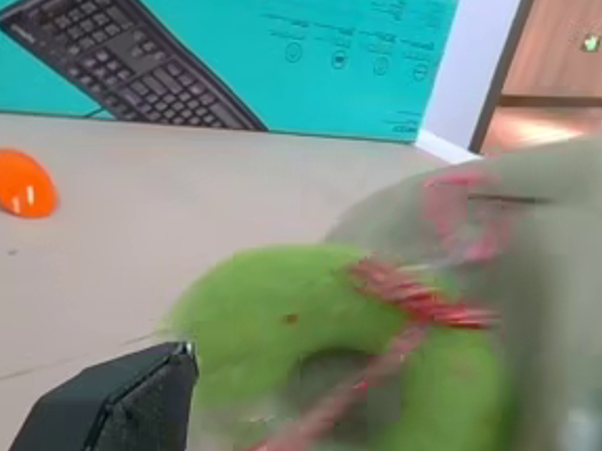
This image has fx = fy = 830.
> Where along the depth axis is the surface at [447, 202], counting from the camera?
Close to 20.1 centimetres.
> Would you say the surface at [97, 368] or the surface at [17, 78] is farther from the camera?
The more distant is the surface at [17, 78].
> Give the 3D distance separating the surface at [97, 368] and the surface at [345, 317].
Somewhere around 9.4 centimetres.
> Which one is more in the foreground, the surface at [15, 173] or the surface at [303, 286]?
That would be the surface at [303, 286].
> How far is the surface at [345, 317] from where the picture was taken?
Maybe 18.2 centimetres.
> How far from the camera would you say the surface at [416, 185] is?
Roughly 20.9 centimetres.
